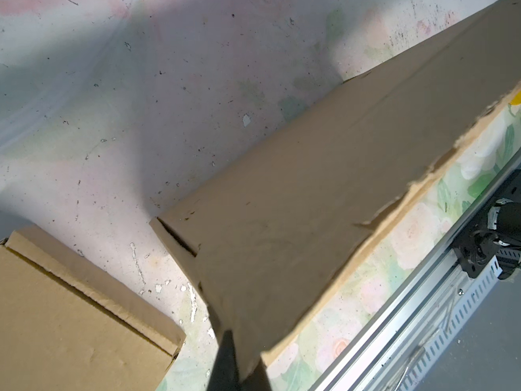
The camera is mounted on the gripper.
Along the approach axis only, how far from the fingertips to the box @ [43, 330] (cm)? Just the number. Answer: 7.3
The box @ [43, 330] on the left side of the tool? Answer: Yes
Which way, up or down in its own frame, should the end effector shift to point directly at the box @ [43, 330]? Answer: down
